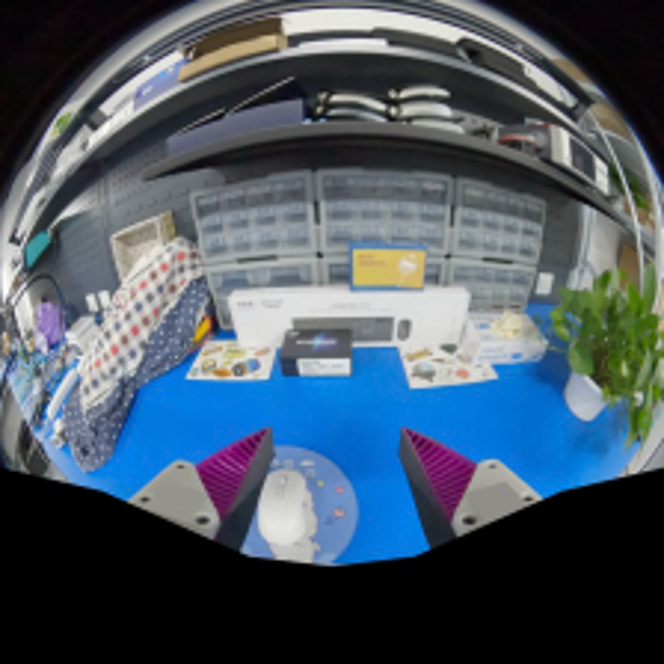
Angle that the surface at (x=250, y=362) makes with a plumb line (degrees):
89
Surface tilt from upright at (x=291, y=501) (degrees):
86
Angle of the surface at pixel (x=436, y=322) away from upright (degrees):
1
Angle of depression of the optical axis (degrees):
34
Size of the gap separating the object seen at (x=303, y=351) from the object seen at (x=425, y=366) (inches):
4.3
